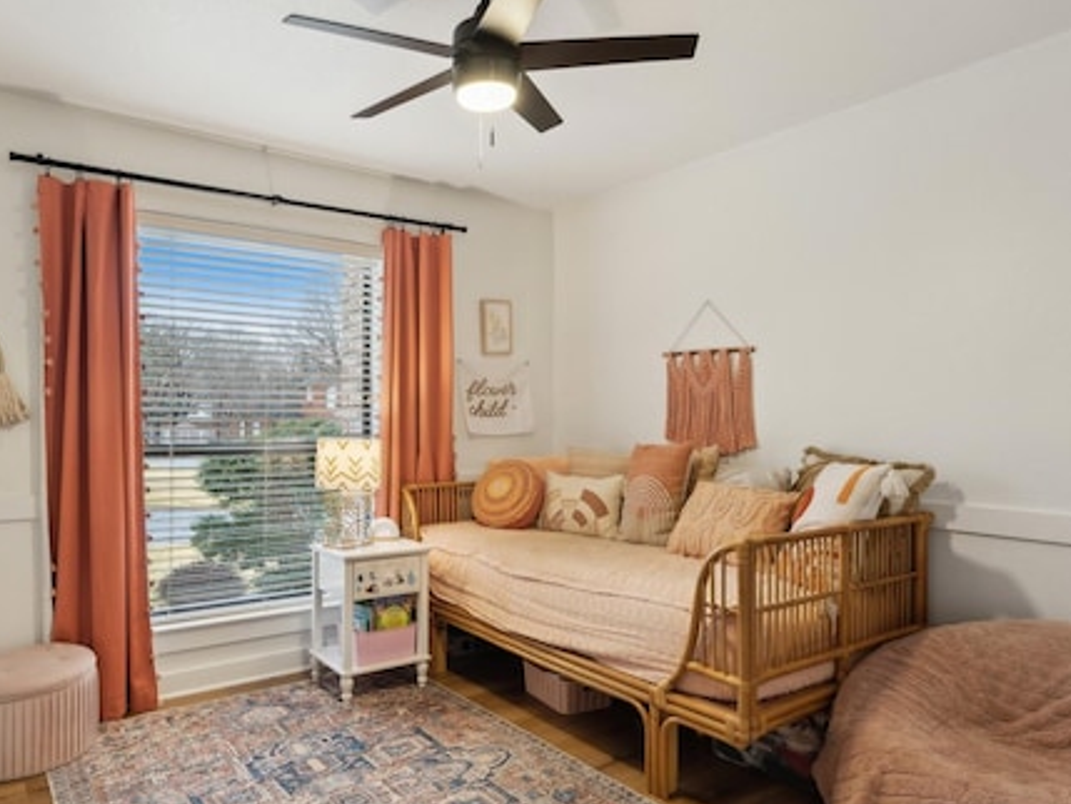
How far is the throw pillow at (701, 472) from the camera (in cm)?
338.9
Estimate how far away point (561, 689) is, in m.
3.037
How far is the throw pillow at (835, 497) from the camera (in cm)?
258.2
